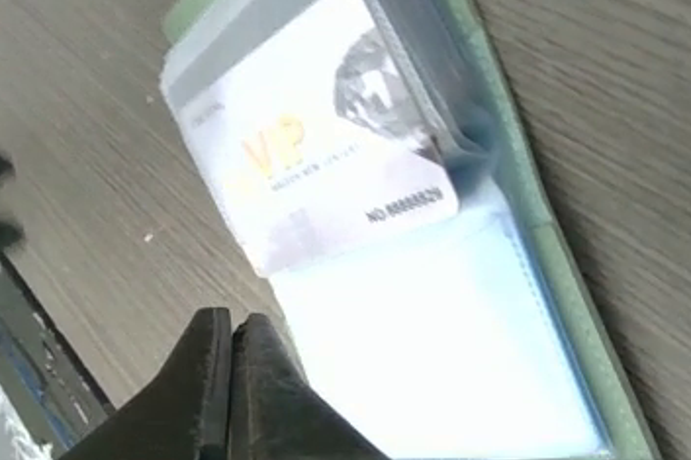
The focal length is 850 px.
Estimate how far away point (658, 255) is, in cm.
15.8
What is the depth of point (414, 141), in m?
0.179
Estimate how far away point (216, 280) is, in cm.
29.7
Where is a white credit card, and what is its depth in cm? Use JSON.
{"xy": [310, 141], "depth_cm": 20.3}
